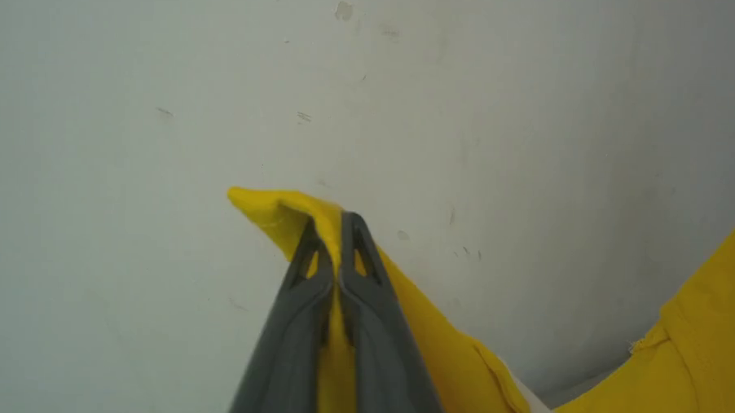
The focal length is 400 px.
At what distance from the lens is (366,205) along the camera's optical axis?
43.3cm

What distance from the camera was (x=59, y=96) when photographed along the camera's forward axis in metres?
0.34

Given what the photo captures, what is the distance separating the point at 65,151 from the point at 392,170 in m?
0.31

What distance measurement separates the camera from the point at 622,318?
61.2 cm

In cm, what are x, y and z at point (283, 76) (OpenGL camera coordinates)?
(-8.0, 12.4, -37.4)

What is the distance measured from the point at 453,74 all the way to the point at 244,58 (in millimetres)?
207

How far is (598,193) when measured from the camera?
50.2 cm

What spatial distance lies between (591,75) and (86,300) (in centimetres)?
58.1

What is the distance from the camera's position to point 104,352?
438 mm

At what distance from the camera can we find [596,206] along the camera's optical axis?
20.07 inches

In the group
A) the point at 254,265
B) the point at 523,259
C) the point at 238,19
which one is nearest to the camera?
the point at 238,19

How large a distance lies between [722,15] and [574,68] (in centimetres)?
19.4

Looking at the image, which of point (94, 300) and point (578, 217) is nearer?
point (94, 300)

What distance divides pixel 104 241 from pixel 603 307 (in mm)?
629

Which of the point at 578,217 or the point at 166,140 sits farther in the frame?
the point at 578,217

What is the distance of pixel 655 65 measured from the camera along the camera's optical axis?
44.9cm

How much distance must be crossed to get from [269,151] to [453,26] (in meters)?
0.22

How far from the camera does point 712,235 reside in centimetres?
58.5

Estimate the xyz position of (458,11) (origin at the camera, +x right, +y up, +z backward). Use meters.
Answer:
(0.090, 0.192, -0.387)

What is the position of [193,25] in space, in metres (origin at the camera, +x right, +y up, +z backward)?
(-0.157, 0.162, -0.344)

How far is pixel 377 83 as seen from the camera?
39.4cm

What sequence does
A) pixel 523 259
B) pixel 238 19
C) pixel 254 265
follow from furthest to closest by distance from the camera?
pixel 523 259, pixel 254 265, pixel 238 19

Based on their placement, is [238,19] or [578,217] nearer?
[238,19]
